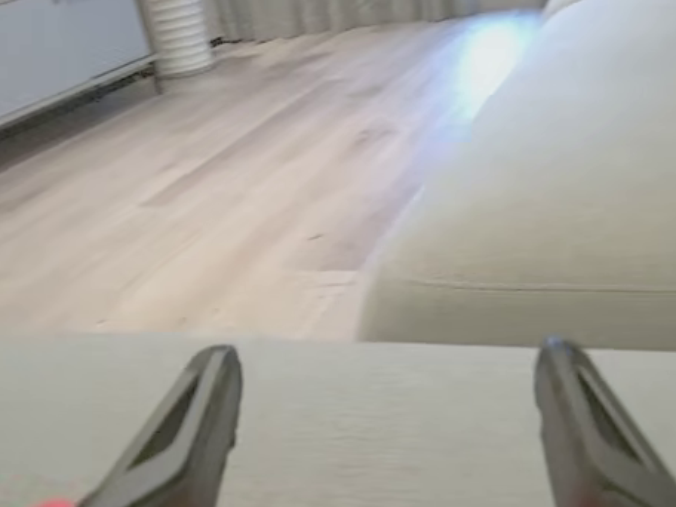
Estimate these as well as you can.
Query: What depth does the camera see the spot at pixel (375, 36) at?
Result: ~3.56m.
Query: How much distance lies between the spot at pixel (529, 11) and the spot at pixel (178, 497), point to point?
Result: ~3.66m.
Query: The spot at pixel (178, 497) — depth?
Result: ~0.08m.
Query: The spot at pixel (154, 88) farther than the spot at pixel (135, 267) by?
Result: ~1.75m.
